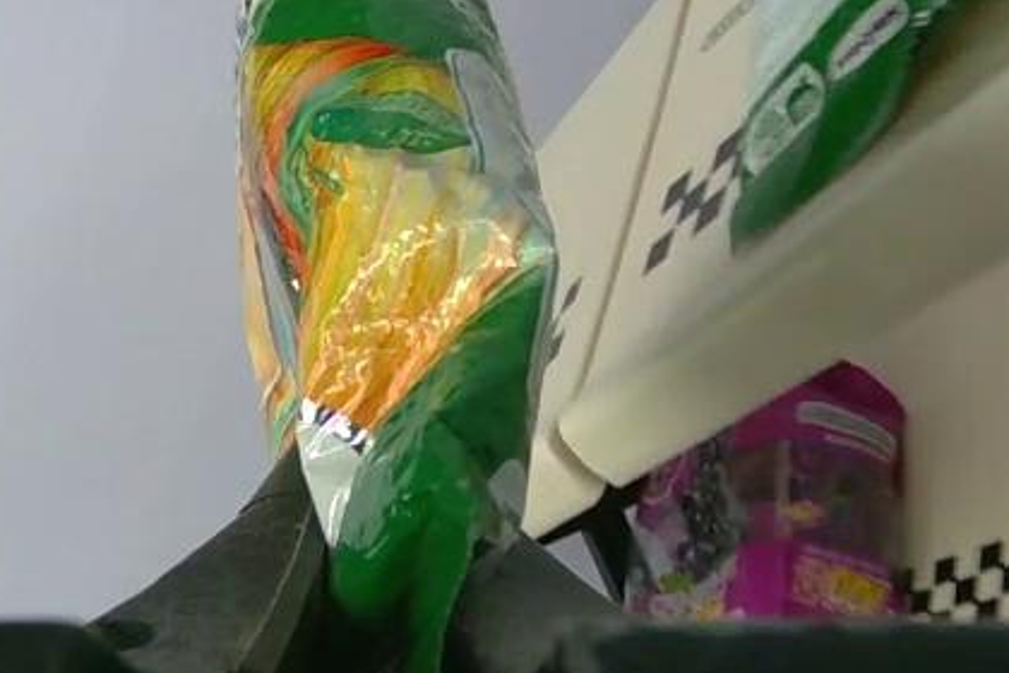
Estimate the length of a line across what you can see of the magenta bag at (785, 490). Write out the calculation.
Physical span ~ 12.7 cm
Opposite edges: (642, 490), (899, 490)
Span in pixels = 899 - 642 = 257 px
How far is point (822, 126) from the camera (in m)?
0.214
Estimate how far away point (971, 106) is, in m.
0.169
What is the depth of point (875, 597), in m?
0.427
